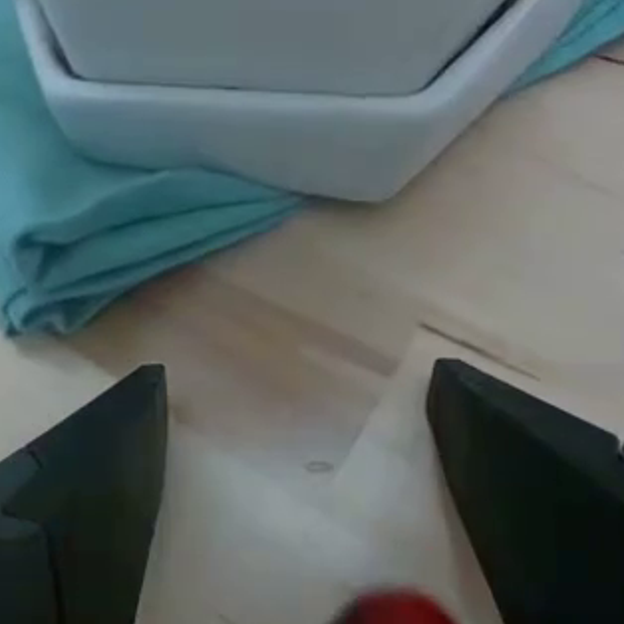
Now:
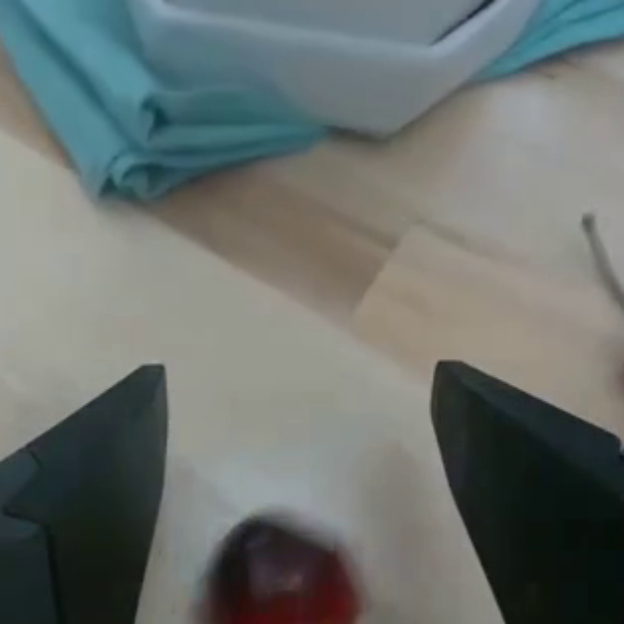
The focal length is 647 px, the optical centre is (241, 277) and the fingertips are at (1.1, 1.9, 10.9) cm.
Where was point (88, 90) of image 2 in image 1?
out of view
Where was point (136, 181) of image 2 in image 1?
[46, 319]
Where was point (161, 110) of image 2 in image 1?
[48, 242]
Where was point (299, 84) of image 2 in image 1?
[247, 158]
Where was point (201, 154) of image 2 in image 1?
[123, 271]
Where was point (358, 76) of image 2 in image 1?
[324, 141]
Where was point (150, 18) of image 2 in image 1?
[54, 100]
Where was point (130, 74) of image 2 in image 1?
[9, 197]
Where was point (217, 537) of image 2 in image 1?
out of view
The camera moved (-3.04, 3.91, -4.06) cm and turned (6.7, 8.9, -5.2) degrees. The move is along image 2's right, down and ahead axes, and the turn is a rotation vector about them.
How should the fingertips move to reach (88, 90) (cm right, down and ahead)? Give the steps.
In image 1: out of view, so can't triangulate
Depth by eye ≈ 15.4 cm
Right of the camera = (x - centre x) × depth / focal length = (88 - 241) × 15.4 / 647 = -3.6 cm
Down from the camera = (y - centre y) × depth / focal length = (90 - 277) × 15.4 / 647 = -4.5 cm
From the fingertips = (right, down, depth) - fingertips = (-3.6, -4.5, 15.4) - (1.1, 1.9, 10.9) = (-4.7, -6.4, 4.5) cm
Between the fingers? no
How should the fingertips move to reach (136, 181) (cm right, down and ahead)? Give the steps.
In image 1: (46, 319)
Lens distortion: small
Without the rotation = (46, 319) rotated by (-6.7, -8.9, 5.2) degrees = (-80, 377)
Disparity in x = -80 - 136 = -216 px
Pixels from centre = -80 - 241 = -321 px
Depth = (focal length × move right - pixels from centre × move ahead) / disparity = (647 × (-3.04) - (-321) × (-4.06)) / (-216) = (-1966.88 - 1303.26) / (-216) = -3270.14 / (-216) = 15.1 cm
Right of the camera = (x - centre x) × depth / focal length = (136 - 241) × 15.1 / 647 = -2.5 cm
Down from the camera = (y - centre y) × depth / focal length = (181 - 277) × 15.1 / 647 = -2.2 cm
From the fingertips = (right, down, depth) - fingertips = (-2.5, -2.2, 15.1) - (1.1, 1.9, 10.9) = (-3.6, -4.1, 4.2) cm
Between the fingers? no
